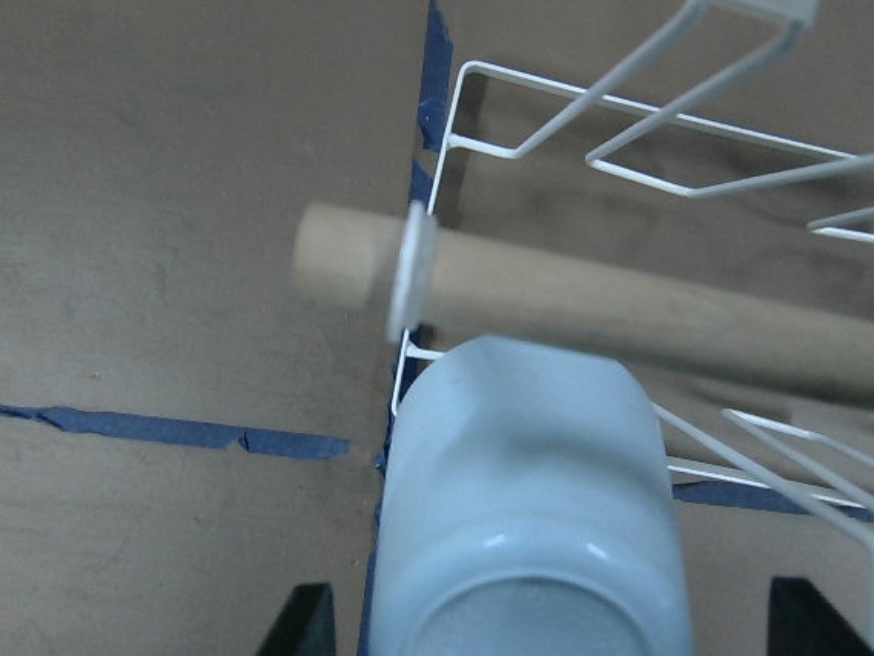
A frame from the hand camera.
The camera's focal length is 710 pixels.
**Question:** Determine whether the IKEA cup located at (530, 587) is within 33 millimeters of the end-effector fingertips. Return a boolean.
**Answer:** false

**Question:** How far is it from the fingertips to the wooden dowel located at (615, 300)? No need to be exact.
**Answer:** 0.09 meters

